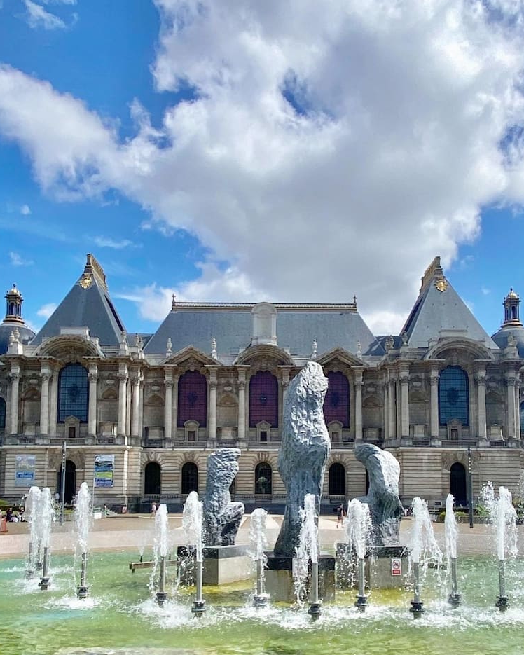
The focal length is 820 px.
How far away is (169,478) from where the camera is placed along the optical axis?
239ft

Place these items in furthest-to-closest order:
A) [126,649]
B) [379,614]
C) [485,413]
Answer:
[485,413] > [379,614] > [126,649]

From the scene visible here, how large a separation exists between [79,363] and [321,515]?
2502 cm

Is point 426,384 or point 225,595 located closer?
point 225,595

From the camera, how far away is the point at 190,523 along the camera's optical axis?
25.8 m

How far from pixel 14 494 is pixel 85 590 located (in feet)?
160

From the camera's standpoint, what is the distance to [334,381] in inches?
2970

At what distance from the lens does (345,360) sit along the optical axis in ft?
244

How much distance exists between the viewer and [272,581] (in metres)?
22.7

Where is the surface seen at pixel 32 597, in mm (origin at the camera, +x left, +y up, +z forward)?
(6634, -7823, 23696)

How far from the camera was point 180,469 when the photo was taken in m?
72.8

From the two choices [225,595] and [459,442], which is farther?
[459,442]

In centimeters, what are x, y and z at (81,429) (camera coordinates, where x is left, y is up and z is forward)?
(1583, -899, 7176)

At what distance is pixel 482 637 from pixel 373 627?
8.17ft

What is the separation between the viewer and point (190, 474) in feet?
242

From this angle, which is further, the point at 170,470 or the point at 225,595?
the point at 170,470

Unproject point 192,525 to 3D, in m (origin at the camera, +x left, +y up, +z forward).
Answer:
(2.14, -6.13, 25.39)

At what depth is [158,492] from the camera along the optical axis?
7339 cm

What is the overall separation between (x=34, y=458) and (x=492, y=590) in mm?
51780

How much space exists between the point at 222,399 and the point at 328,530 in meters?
34.8

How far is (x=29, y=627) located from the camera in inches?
760

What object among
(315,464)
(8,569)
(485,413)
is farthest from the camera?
(485,413)

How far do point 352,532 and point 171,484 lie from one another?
50022mm
